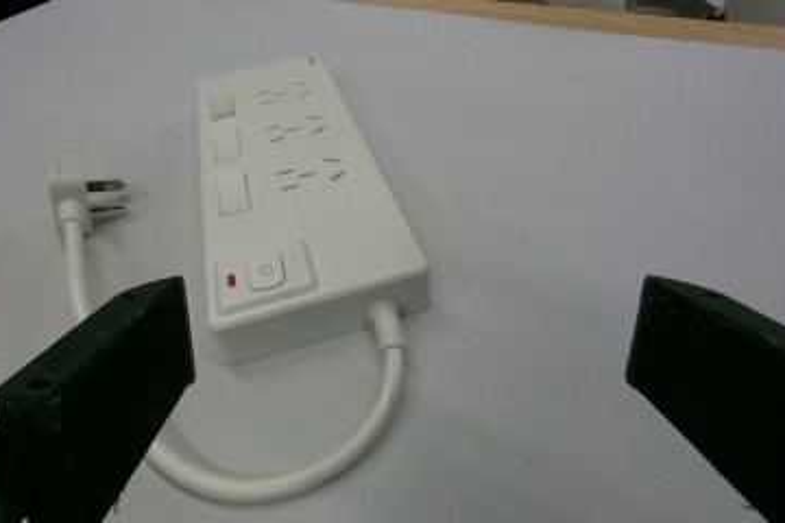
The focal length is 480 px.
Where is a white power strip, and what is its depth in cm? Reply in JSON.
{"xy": [312, 251], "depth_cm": 19.2}
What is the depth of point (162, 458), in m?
0.160
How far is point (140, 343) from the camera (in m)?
0.077
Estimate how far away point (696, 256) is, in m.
0.202
